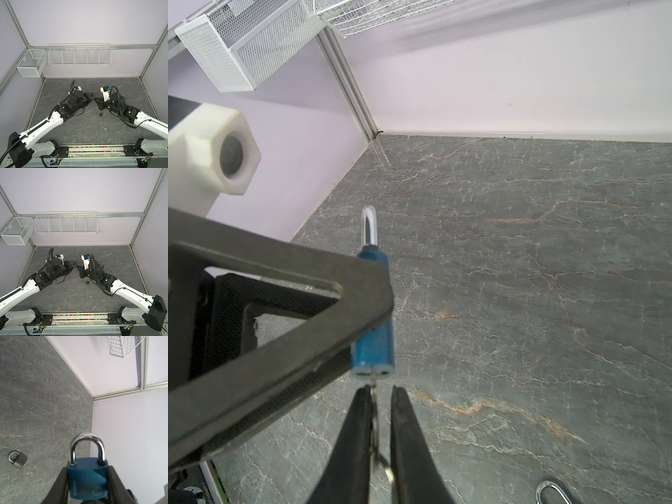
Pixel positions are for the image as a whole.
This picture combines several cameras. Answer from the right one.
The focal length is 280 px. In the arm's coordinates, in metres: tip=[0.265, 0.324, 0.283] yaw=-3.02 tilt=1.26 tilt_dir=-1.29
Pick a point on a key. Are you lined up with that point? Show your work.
Key: pixel (373, 389)
Where the gripper would land if it went straight down: (376, 403)
Gap right in the picture ~ 0.002 m
Gap up in the picture ~ 0.002 m
Picture right, in the arm's axes = (cos(yaw), sin(yaw)) = (cos(-3.02), sin(-3.02)) = (-0.993, -0.121)
Picture up, in the arm's axes = (-sin(yaw), cos(yaw)) = (0.121, -0.993)
Move = gap right * picture right + gap up * picture up = 0.002 * (-0.993, -0.121) + 0.002 * (0.121, -0.993) = (-0.002, -0.002) m
Target = tip + move = (0.265, 0.324) + (-0.002, -0.002) = (0.263, 0.322) m
Distance to move = sqrt((-0.002)**2 + (-0.002)**2) = 0.003 m
Lined up (within 0.02 m)? 0.003 < 0.02, so yes
